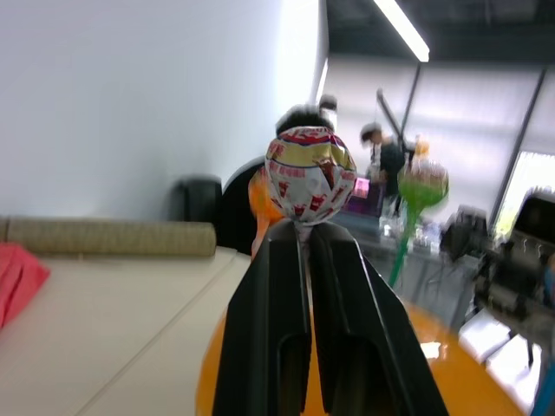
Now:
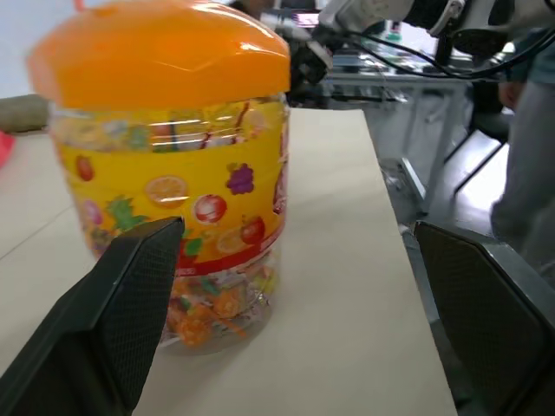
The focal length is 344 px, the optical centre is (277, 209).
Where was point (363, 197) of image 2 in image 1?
out of view
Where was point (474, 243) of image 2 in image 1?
on the gripper
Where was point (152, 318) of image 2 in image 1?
on the gripper
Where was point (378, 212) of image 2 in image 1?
out of view
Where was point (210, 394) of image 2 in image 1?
out of view
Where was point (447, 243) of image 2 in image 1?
on the gripper
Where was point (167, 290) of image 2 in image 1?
on the gripper
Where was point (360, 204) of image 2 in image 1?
out of view
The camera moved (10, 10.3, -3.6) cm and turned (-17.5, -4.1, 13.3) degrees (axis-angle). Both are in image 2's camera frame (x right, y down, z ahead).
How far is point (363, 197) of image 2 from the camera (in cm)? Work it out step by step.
In image 1: out of view, so can't triangulate
Depth by eye ≈ 42.0 cm
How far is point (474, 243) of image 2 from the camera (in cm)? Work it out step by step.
In image 1: it moves with the camera, so can't triangulate
Depth by eye ≈ 7.4 cm
